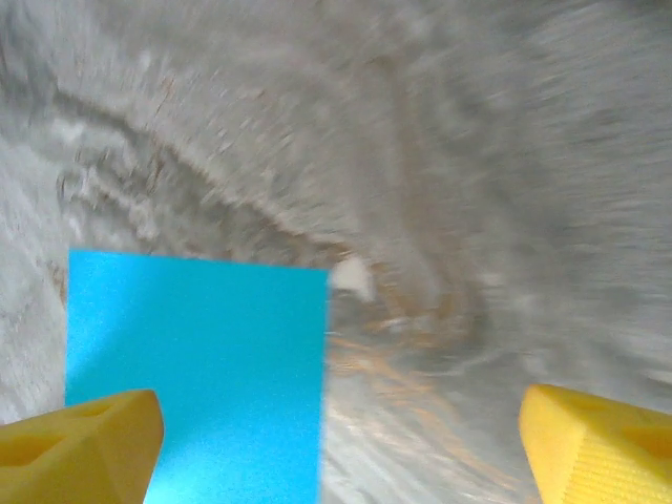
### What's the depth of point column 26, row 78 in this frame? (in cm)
29.0 cm

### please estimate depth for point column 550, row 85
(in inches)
5.7 in

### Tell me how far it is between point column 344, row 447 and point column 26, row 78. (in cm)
32.8 cm

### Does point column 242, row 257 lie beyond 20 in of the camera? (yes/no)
no

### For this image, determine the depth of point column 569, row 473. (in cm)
7.6 cm

